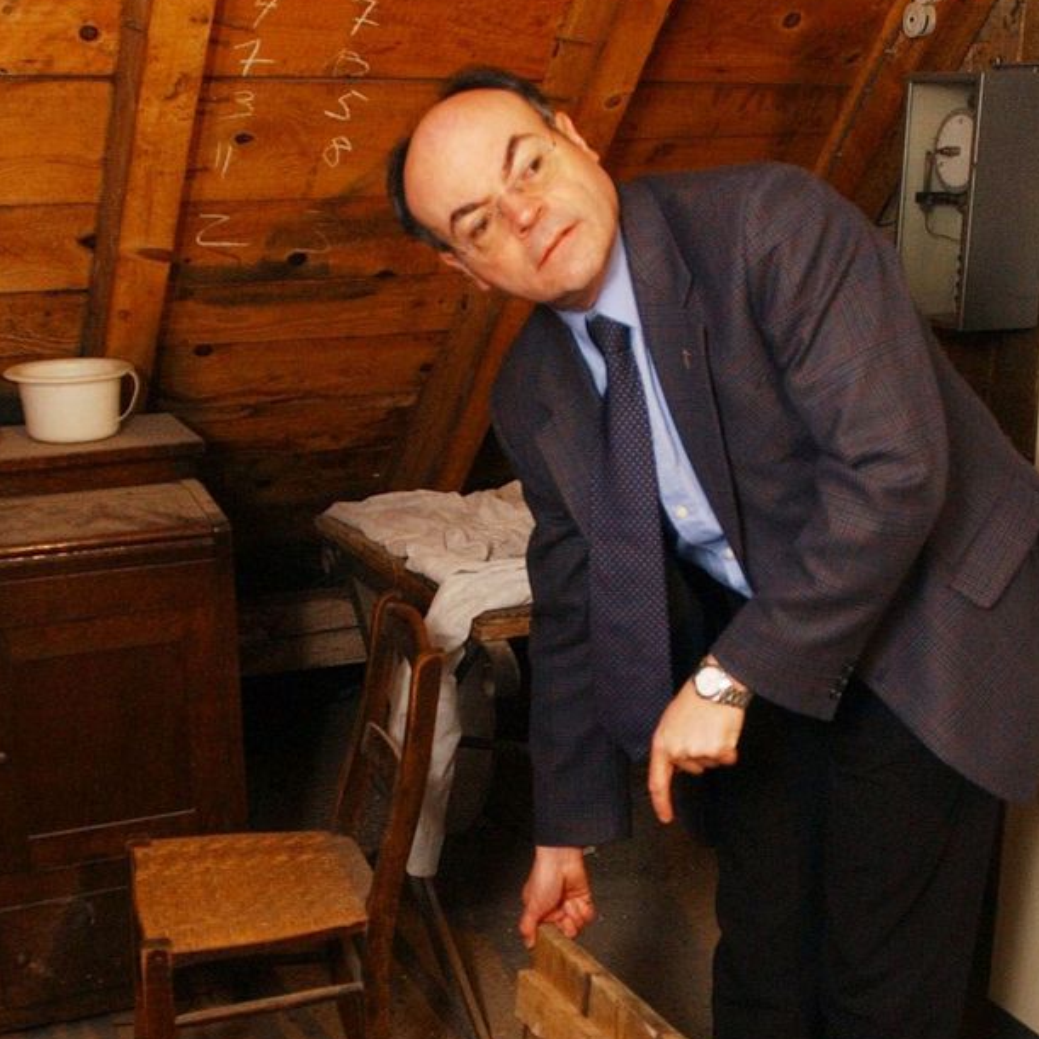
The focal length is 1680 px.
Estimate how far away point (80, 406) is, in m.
2.873
